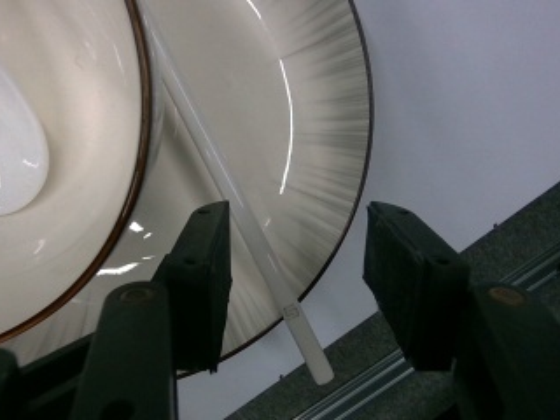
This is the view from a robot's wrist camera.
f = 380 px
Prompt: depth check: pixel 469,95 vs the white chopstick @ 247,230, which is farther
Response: pixel 469,95

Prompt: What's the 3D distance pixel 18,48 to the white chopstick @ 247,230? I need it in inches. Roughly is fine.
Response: about 4 inches

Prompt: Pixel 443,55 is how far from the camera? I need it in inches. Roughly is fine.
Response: about 6 inches

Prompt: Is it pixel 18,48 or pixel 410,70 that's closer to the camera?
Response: pixel 18,48

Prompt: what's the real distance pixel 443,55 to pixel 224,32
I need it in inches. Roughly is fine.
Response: about 4 inches

